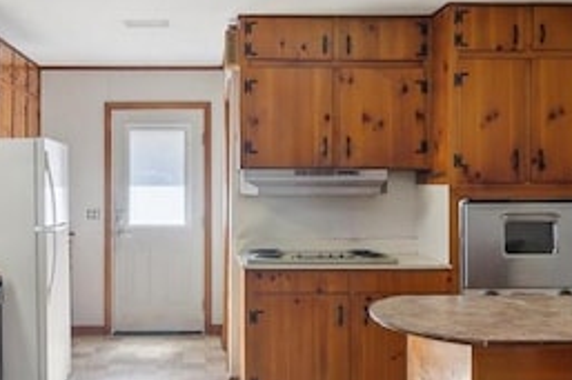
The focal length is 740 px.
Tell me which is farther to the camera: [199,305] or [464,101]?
[199,305]

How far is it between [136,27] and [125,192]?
203 cm

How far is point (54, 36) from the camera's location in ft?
17.1

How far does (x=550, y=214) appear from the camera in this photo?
457cm

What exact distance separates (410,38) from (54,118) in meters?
3.35

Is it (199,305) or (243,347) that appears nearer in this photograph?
(243,347)

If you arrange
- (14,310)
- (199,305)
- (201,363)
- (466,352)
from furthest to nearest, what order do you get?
(199,305) > (201,363) > (14,310) > (466,352)

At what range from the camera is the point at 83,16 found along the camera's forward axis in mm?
4647

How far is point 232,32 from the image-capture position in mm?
4906

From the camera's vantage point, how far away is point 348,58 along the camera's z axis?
15.5ft

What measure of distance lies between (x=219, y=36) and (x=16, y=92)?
1650 millimetres

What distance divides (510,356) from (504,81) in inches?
92.0

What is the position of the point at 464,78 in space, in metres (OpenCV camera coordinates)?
(1.01, -0.63, 4.51)

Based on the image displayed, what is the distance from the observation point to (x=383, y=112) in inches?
187

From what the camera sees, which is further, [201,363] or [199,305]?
[199,305]

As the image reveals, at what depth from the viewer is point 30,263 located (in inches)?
164

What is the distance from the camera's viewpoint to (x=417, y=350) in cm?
277

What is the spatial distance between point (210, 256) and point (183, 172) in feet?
2.64

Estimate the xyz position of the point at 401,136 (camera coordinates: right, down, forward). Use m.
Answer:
(0.70, -0.32, 4.77)

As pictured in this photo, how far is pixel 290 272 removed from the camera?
14.2 ft

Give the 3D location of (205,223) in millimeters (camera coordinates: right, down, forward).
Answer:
(-740, 310, 6675)

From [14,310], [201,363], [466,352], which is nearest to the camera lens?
[466,352]

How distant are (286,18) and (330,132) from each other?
0.75 m
